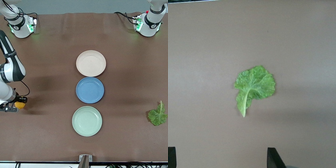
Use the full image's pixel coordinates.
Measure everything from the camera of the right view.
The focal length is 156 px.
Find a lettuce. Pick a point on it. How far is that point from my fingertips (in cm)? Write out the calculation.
Where the fingertips would meet: at (221, 156), depth ~ 16.4 cm
Lettuce: at (255, 86), depth ~ 50.5 cm
Ahead = object depth - fingertip depth = 50.5 - 16.4 = 34.1 cm
Right of the fingertips ~ 8.7 cm
Down from the fingertips ~ -10.0 cm
Distance = sqrt(ahead**2 + right**2 + down**2) = sqrt(34.1**2 + 8.7**2 + (-10.0)**2) = 36.6 cm
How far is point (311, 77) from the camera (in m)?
0.500
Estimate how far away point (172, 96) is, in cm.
56.2
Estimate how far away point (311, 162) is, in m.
0.526
